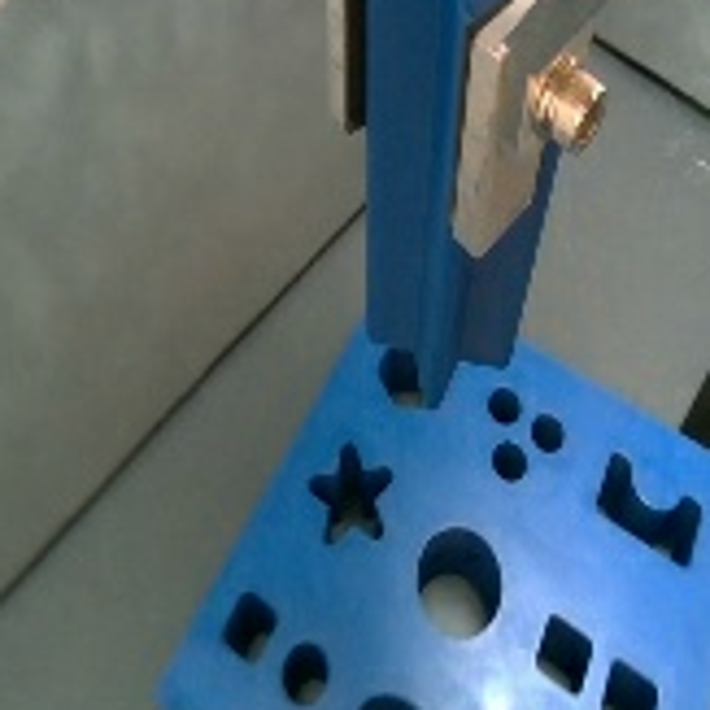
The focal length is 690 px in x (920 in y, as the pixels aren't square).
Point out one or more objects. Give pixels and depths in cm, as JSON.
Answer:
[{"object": "board", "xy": [298, 533], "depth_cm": 36.3}]

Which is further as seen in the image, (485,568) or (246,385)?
(246,385)

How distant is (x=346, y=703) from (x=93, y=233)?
25.3 centimetres

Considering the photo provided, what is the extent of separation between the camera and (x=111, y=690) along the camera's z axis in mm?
382

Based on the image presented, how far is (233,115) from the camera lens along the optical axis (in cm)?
45.9

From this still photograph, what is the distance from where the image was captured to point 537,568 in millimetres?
349

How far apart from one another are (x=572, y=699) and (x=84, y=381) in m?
0.30

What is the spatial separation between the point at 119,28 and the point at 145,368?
16.0cm

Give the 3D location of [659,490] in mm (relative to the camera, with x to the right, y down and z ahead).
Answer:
(164, 54, 363)

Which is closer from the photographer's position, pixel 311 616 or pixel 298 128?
pixel 311 616

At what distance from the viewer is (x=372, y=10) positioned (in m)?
0.13

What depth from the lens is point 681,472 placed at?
14.46 inches

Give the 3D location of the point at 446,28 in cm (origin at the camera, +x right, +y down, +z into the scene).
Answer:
(1.7, -4.7, 12.6)

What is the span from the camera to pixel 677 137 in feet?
1.80

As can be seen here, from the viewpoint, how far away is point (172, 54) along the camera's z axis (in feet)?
1.43

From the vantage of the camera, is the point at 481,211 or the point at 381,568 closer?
the point at 481,211

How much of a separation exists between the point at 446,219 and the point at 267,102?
351mm

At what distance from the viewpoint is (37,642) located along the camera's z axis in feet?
1.30
